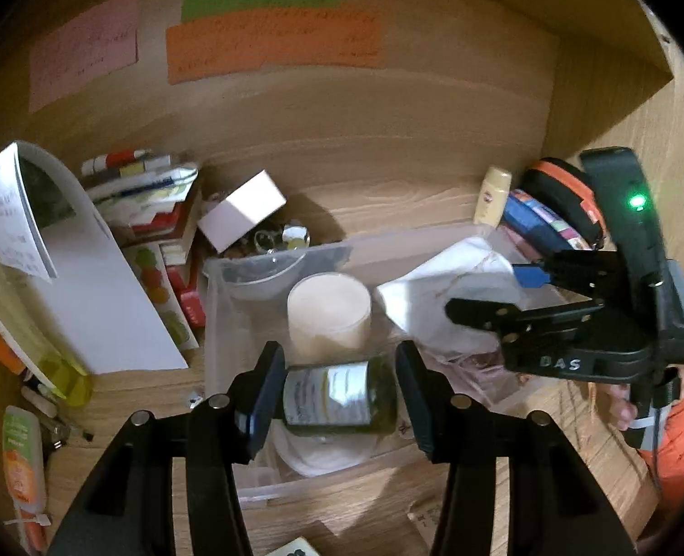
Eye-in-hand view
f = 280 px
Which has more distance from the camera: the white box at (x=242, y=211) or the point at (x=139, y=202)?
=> white box at (x=242, y=211)
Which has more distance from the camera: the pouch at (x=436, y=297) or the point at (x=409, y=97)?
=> point at (x=409, y=97)
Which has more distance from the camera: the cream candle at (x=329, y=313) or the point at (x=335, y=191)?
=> point at (x=335, y=191)
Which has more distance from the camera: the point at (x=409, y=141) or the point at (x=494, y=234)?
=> point at (x=409, y=141)
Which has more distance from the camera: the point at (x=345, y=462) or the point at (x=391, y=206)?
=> point at (x=391, y=206)
